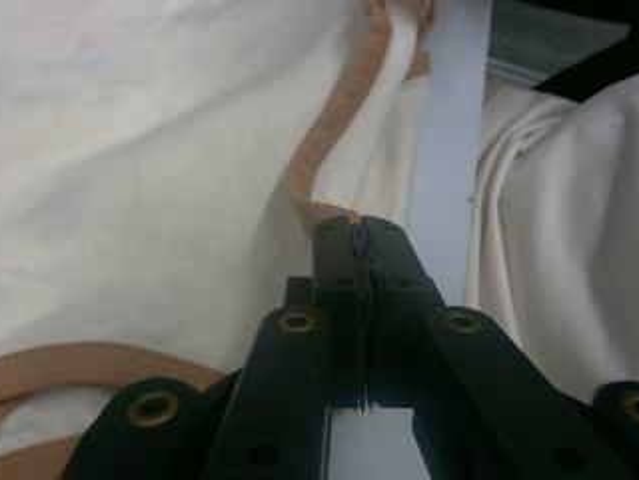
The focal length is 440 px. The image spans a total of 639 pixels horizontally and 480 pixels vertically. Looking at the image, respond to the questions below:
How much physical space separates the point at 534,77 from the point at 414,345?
4.072ft

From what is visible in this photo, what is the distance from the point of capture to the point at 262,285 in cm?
14.2

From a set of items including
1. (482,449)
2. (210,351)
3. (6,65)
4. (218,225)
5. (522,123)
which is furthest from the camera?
(522,123)

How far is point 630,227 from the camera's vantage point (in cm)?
17.7

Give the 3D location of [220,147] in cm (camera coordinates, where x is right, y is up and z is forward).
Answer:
(-3.9, 3.6, 16.9)

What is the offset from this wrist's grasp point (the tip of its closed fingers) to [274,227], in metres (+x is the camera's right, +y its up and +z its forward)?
(-0.024, 0.012, 0.039)

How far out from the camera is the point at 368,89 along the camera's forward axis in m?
0.19

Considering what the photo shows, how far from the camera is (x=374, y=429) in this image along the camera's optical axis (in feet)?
0.41

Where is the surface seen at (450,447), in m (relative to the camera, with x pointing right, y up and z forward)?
(0.019, -0.030, 0.063)

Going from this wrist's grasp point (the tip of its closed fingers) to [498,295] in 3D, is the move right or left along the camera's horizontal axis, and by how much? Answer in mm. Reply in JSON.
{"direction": "right", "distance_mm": 70}

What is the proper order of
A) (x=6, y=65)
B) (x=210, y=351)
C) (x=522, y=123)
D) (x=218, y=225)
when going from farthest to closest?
(x=522, y=123) > (x=6, y=65) > (x=218, y=225) > (x=210, y=351)

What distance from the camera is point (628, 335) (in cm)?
15.3

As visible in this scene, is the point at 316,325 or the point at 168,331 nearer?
the point at 316,325

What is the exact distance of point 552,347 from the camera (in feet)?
0.55

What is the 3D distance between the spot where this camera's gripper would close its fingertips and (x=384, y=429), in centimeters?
5.0

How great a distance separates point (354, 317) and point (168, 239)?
0.09m

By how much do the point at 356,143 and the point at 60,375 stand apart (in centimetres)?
12.8

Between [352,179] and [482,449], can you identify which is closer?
[482,449]

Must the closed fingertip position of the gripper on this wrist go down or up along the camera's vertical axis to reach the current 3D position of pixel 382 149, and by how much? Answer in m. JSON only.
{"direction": "up", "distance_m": 0.045}

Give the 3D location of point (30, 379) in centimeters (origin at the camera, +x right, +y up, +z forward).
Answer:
(-7.8, -3.7, 11.5)

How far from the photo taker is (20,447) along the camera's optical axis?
11.0 cm

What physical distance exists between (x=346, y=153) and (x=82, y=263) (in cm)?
10.2

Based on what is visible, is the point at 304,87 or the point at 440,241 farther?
the point at 304,87

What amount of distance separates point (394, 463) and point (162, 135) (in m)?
0.14

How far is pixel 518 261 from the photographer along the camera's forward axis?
197 millimetres

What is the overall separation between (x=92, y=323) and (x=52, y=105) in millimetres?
96

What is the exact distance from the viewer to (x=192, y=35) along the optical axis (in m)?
0.20
